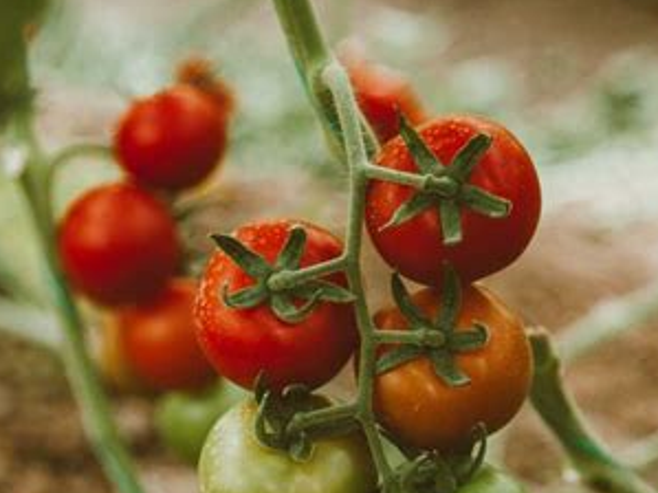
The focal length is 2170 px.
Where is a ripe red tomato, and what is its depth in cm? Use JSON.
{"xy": [476, 227], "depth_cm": 56.5}
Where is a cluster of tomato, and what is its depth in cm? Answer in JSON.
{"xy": [150, 252], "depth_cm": 74.6}
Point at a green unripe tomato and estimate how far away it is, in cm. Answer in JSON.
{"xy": [282, 489], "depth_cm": 58.1}
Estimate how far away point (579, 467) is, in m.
0.65
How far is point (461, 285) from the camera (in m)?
0.58
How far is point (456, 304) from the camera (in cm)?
57.2
